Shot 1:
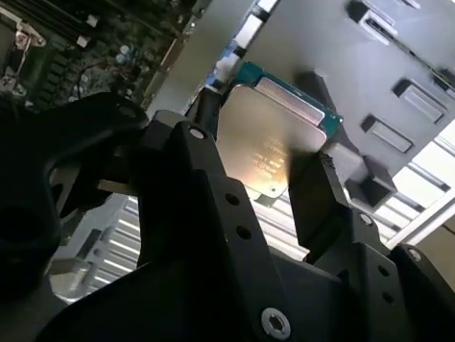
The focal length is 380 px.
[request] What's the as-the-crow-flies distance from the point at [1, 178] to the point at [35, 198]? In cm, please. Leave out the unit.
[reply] 0.7
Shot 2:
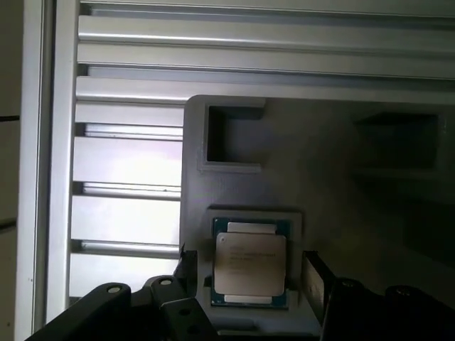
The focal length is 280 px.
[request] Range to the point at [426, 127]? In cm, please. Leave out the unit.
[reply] 14.9
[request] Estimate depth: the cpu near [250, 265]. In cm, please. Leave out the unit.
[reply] 16.6
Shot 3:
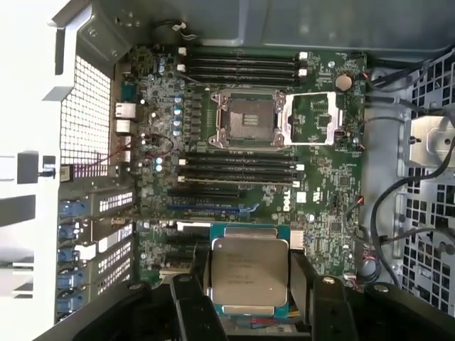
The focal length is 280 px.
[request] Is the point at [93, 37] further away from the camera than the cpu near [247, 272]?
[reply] Yes
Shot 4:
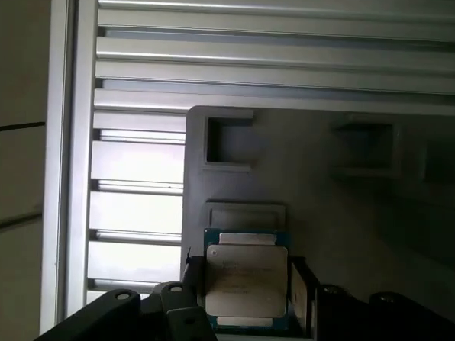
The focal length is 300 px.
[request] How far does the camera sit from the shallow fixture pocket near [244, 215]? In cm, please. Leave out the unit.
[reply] 21.5
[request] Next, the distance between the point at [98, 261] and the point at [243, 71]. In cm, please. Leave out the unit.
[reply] 18.8
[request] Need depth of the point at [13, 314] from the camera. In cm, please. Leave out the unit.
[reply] 107.1
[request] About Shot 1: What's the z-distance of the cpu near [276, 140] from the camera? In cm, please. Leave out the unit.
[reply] 14.2
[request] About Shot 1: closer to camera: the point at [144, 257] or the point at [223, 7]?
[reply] point at [144, 257]
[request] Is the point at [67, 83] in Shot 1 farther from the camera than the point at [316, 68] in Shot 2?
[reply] Yes
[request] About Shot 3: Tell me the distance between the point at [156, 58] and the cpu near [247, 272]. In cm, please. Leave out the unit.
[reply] 30.0
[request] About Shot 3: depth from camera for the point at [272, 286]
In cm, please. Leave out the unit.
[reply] 15.6
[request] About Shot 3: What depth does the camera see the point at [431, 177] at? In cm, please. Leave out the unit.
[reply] 28.9
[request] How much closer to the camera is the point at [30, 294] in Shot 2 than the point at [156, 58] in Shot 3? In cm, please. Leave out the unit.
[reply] 16.5
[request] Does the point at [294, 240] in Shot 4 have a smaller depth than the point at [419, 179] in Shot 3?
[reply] Yes
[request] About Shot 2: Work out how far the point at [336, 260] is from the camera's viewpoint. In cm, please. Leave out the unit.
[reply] 18.0
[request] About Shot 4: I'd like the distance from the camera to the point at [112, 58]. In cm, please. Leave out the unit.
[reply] 23.4
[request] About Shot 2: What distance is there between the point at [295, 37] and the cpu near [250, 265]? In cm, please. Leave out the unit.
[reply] 14.7
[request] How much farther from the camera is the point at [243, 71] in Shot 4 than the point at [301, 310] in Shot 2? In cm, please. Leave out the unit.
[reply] 5.2
